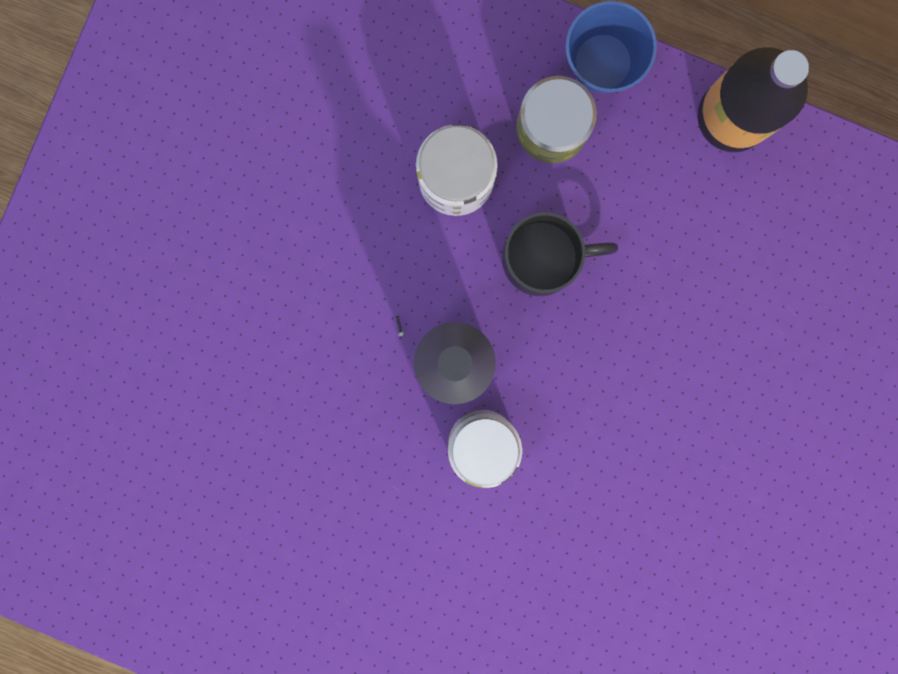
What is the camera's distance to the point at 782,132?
70.65 inches

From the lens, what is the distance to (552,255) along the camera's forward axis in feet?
5.870

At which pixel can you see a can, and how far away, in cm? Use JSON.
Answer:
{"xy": [556, 119], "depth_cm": 168.5}

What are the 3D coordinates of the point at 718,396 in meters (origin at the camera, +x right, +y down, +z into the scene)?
(0.278, 0.061, 1.792)

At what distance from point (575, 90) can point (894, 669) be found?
679 mm

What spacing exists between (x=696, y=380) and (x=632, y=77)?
317 mm

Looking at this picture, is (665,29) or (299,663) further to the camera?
(665,29)

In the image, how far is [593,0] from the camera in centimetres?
255.5

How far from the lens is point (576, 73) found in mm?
1700

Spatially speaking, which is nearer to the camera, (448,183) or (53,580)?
(448,183)

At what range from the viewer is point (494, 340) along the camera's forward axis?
70.57 inches

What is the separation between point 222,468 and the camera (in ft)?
5.877

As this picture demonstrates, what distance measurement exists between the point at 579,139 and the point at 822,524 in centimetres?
47.5

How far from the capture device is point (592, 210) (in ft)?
5.885

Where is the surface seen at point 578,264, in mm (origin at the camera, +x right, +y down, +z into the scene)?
(129, -72, 1730)

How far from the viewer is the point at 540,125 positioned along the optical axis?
1684mm

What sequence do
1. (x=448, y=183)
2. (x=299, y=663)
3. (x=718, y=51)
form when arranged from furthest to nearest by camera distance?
(x=718, y=51) > (x=299, y=663) > (x=448, y=183)

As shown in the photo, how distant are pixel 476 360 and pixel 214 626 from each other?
44.6 cm
